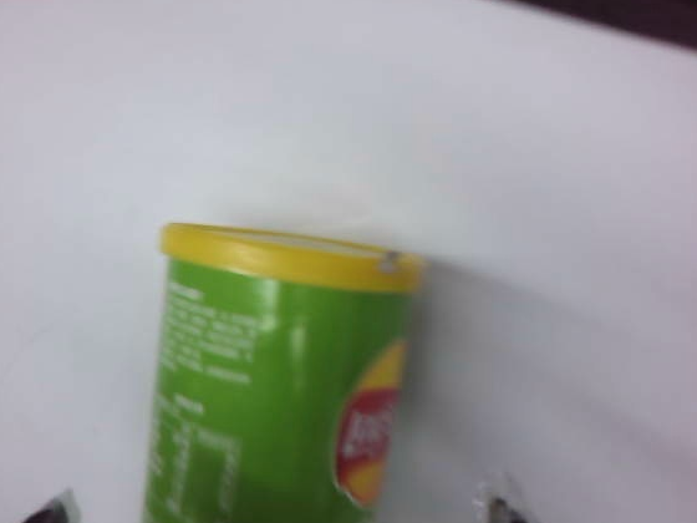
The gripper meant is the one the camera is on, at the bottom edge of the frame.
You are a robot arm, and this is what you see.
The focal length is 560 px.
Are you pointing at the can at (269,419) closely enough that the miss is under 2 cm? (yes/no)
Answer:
Yes.
